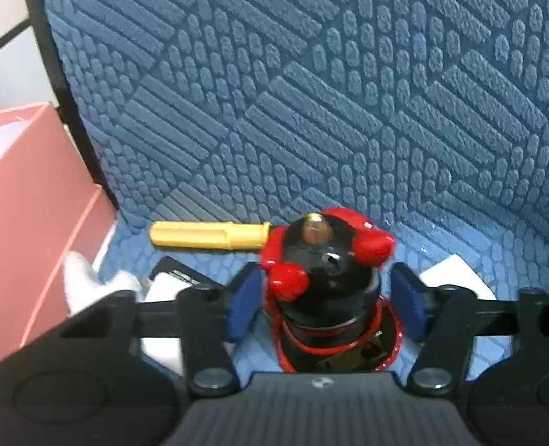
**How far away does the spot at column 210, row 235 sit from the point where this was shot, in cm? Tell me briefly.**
Roughly 26.0 centimeters from the viewpoint.

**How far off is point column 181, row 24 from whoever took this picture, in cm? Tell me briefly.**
17.8 centimeters from the camera.

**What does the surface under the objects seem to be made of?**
It seems to be made of quilted fabric.

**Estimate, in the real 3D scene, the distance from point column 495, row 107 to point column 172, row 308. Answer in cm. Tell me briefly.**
My estimate is 17.5 centimeters.

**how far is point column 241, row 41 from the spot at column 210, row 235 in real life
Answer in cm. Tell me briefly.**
I get 13.4 centimeters.

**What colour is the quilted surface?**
Blue

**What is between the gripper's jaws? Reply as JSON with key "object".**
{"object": "round black object with red knobs"}

